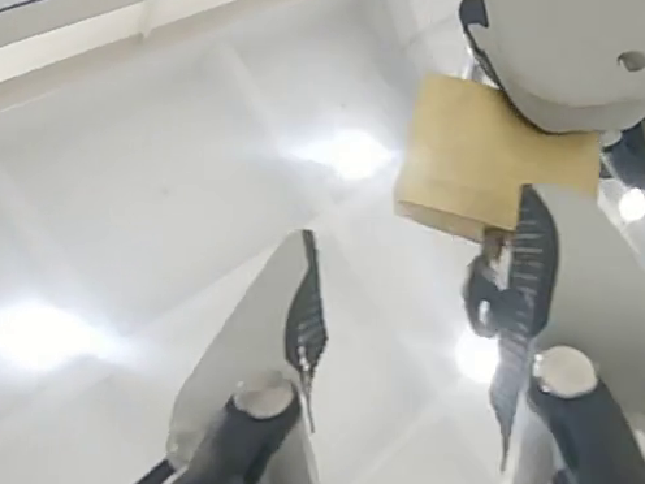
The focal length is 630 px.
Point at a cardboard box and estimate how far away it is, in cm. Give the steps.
Pixel: (470, 161)
Opposite edges: (406, 144), (598, 192)
Apparent span = sqrt((598 - 406)^2 + (192 - 144)^2) = 198 px
Actual span: about 4.6 cm
Depth = focal length * actual span / apparent span = 630 * 4.6 / 198 = 14.6 cm
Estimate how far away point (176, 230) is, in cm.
295.2
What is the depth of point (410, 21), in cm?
386.0
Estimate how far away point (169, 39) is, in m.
2.983
